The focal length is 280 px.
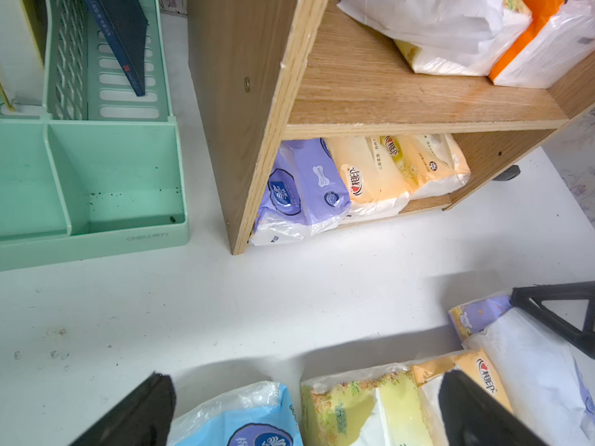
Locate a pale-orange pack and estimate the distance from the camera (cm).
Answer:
[368,181], 29.5 cm

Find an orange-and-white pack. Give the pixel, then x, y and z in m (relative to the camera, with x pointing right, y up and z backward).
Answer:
[556,33], at (0.203, 0.139, -0.212)

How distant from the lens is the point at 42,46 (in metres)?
0.25

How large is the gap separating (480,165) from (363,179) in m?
0.18

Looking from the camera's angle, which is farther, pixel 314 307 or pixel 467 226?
pixel 467 226

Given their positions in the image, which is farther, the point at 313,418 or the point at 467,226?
the point at 467,226

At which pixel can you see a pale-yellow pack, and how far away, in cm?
(430,164), 33.0 cm

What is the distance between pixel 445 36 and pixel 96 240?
28.6 cm

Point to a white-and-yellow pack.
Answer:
(496, 51)

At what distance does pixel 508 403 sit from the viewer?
25.3 centimetres

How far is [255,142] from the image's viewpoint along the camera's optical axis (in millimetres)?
169

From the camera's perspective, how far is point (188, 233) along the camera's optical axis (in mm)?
272

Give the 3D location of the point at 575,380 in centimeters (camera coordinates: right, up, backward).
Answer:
(26.1, -13.9, -25.2)

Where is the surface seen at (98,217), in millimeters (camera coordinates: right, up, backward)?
(-184, 5, -271)

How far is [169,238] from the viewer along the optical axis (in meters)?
0.26

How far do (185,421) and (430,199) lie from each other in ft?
1.19

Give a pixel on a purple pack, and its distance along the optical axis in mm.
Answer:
(303, 191), 258 mm

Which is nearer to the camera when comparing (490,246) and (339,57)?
(339,57)

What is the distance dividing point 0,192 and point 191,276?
0.16 m

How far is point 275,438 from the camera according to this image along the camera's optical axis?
19.6 centimetres

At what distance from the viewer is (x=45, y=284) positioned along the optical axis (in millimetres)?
239

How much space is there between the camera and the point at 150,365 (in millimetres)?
235
